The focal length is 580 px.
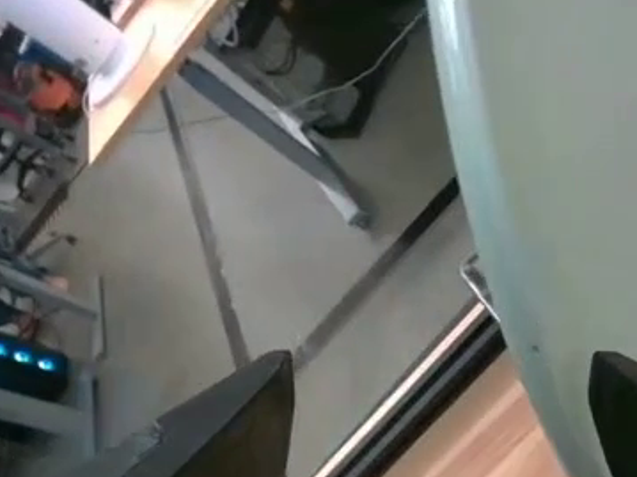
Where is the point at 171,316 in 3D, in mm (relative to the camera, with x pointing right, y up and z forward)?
(-651, -356, 2669)

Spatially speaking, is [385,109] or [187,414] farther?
[385,109]

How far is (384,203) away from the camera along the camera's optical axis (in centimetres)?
192.8

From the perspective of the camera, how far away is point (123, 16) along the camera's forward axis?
2094 mm

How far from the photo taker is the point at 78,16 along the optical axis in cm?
170.4

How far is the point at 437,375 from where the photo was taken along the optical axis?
0.36 metres

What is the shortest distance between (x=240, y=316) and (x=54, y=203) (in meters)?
3.25

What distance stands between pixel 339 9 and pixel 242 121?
0.58m

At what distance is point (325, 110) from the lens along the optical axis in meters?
2.24

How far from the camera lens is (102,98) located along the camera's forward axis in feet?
5.80

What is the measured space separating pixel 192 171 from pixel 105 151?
170.3 centimetres

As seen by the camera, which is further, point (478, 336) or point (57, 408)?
point (57, 408)

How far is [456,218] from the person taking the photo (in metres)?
1.65

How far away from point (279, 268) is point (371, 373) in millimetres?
717

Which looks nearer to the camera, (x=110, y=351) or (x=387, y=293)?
(x=387, y=293)

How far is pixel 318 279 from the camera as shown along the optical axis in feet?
6.57

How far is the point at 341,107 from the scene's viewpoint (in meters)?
2.23

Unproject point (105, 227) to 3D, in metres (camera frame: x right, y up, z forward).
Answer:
(-1.339, 0.060, 3.870)

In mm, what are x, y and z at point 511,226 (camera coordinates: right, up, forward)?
(26, 2, 75)

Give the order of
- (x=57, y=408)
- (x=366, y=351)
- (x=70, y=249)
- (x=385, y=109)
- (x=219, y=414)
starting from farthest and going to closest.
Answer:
1. (x=70, y=249)
2. (x=57, y=408)
3. (x=385, y=109)
4. (x=366, y=351)
5. (x=219, y=414)

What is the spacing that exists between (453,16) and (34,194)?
216.84 inches

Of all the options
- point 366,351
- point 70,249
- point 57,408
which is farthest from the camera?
point 70,249

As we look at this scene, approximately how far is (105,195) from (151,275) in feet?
4.51
